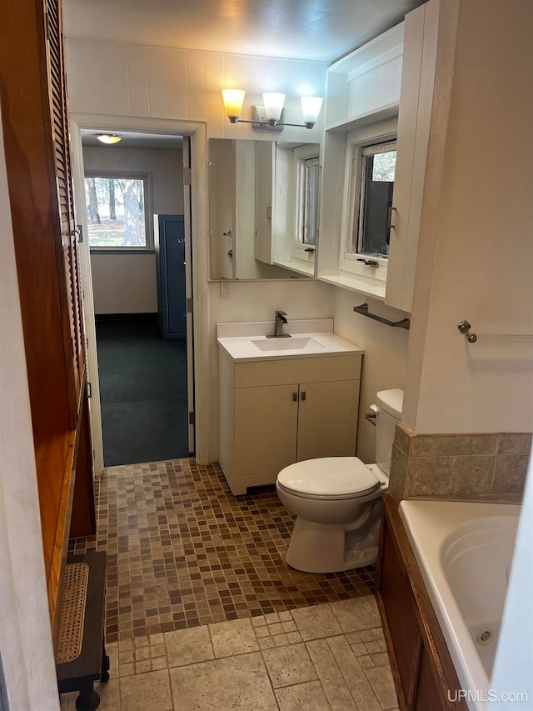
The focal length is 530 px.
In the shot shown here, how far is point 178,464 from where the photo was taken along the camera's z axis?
3.44m

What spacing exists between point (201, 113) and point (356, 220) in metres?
1.06

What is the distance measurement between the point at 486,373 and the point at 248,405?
1389 millimetres

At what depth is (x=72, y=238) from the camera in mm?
1952

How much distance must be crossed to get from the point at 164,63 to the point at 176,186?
13.7ft

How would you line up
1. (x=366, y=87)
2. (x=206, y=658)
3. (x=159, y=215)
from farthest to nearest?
(x=159, y=215)
(x=366, y=87)
(x=206, y=658)

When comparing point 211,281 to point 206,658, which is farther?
point 211,281

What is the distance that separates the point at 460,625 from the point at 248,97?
278cm

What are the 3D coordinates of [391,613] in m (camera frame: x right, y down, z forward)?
(0.48, 1.00, 2.05)

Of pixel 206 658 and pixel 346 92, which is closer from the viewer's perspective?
pixel 206 658

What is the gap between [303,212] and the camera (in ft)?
10.9

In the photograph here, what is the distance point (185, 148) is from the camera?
3.11 metres

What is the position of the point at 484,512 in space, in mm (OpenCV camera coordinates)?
(797, 573, 1939)

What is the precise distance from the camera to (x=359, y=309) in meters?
2.97

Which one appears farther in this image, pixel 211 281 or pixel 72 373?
pixel 211 281

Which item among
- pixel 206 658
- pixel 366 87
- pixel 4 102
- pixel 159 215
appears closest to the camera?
pixel 4 102

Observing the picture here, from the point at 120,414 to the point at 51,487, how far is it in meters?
2.98

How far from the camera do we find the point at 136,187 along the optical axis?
6.91 metres

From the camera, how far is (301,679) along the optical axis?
190cm

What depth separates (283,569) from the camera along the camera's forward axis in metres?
2.49

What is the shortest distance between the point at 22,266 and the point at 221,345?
188 centimetres

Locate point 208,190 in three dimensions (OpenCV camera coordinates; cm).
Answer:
(-34, -96, 307)

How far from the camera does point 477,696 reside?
4.11 ft
